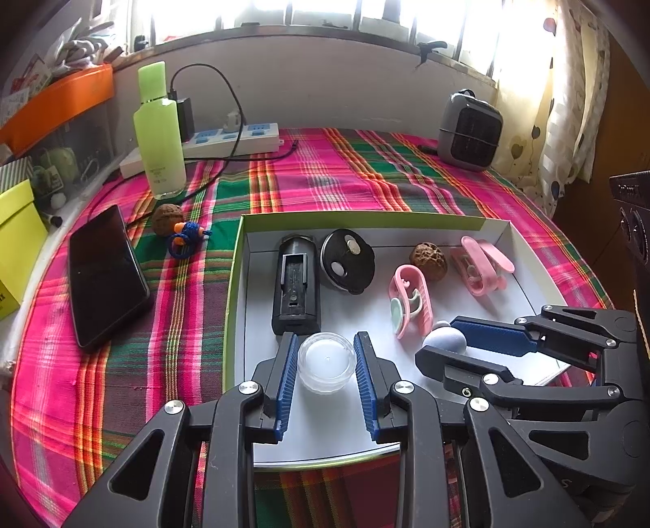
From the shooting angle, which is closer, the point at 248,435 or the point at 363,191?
the point at 248,435

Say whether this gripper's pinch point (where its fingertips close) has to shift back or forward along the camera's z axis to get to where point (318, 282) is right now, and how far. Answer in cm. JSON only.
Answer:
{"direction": "forward", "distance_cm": 2.2}

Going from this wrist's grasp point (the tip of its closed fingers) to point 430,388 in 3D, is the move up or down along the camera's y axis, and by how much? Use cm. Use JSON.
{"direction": "down", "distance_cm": 3.0}

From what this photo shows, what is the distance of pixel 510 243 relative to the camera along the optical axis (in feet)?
0.63

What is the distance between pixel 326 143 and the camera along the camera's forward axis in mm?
356

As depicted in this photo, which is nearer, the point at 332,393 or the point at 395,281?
the point at 332,393

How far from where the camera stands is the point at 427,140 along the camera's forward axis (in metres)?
0.45

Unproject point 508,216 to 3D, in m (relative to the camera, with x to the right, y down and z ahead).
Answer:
(0.256, -0.083, 0.273)

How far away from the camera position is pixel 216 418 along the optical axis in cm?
6.1

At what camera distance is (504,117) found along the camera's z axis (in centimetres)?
45.5

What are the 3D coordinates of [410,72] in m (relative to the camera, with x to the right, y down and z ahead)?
(0.196, -0.462, 0.404)

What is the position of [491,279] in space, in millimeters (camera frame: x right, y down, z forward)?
(126, 2, 159)

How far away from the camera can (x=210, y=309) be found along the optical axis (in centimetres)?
14.9

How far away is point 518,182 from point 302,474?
0.83 m

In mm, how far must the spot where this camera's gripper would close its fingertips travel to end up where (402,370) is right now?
49

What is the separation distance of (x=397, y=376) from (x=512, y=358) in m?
0.12

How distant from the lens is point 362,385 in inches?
3.63

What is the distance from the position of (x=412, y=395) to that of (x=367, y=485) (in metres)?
0.07

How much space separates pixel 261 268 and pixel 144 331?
95 millimetres

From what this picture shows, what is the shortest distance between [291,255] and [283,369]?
3.09 inches

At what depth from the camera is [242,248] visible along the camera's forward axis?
0.15 m

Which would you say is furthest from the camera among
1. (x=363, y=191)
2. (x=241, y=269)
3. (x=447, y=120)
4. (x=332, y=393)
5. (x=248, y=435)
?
(x=447, y=120)

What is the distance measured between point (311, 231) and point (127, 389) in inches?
6.43

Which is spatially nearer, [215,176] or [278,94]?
[215,176]

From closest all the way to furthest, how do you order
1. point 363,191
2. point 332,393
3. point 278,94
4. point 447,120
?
point 332,393, point 363,191, point 447,120, point 278,94

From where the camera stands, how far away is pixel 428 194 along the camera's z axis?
0.26m

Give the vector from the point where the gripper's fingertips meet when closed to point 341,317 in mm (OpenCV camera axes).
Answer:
(10, -9, 22)
